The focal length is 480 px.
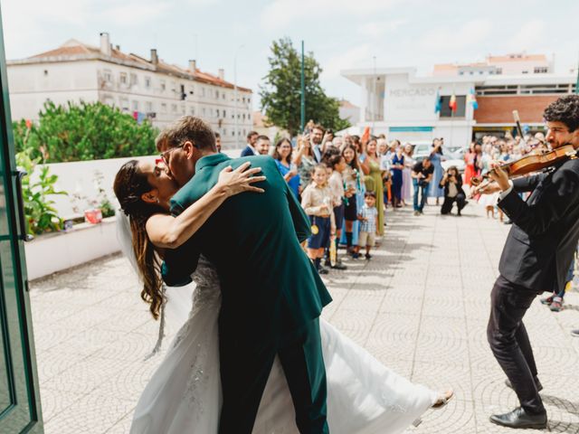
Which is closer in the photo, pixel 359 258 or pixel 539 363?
pixel 539 363

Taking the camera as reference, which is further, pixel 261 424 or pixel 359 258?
pixel 359 258

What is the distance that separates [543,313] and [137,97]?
2357 inches

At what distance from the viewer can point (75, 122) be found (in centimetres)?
1379

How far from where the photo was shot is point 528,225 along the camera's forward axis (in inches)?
111

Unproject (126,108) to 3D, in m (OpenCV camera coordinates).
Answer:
(-19.64, -13.11, 57.44)

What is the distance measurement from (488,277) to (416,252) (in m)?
1.79

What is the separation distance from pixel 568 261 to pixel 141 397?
104 inches

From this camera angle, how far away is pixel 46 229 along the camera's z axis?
7.10m

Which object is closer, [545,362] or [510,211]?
[510,211]

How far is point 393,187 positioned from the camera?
1392cm

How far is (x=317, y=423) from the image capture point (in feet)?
6.93

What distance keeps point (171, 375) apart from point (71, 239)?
19.6 feet

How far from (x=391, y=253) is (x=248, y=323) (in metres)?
6.78

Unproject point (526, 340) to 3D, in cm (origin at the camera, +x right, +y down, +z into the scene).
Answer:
(162, 84, 326)

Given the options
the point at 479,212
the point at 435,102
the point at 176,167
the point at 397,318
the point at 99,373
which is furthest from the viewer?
the point at 435,102

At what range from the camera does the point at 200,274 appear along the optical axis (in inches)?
83.8

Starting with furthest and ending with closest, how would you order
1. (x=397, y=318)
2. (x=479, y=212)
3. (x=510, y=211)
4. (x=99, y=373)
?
(x=479, y=212) → (x=397, y=318) → (x=99, y=373) → (x=510, y=211)

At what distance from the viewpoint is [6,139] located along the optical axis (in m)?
2.38

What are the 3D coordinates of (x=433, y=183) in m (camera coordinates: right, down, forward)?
(4.15, -0.98, 13.75)

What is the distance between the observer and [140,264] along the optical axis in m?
2.27

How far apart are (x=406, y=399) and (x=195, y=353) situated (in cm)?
113

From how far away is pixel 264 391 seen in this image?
214cm
